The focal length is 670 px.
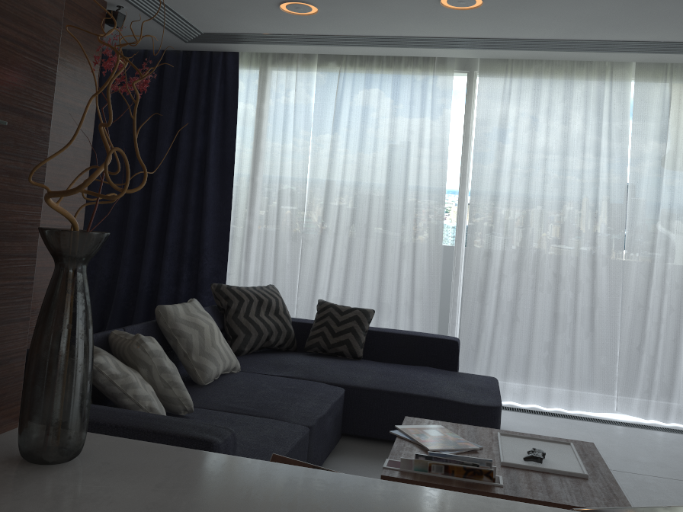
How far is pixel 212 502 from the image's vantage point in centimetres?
92

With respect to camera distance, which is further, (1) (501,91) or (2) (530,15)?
(1) (501,91)

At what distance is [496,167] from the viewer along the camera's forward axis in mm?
4997

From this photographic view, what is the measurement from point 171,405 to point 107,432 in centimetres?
77

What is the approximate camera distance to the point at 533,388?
505cm

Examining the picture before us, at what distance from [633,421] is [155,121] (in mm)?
4352

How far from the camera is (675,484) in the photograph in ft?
11.8

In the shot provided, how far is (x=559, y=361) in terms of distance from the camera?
5003 millimetres

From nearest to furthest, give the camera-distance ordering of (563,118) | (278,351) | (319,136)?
(278,351) < (563,118) < (319,136)

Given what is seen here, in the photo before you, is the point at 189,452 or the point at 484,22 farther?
the point at 484,22

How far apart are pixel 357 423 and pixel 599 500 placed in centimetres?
172

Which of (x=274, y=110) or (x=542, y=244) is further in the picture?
(x=274, y=110)

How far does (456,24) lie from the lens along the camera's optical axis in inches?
167

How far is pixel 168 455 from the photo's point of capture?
1084 mm

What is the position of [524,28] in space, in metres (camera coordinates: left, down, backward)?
(-1.18, -1.46, -4.24)

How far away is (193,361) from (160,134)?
107 inches

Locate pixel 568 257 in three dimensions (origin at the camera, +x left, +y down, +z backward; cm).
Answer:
(-167, 1, -500)

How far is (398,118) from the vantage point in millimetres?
5230

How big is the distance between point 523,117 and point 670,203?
120 centimetres

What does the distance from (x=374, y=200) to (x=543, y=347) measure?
1659 mm

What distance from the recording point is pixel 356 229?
17.4 feet

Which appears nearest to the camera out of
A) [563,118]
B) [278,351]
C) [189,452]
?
[189,452]

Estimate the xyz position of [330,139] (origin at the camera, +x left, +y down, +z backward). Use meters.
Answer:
(0.09, -0.95, -5.39)
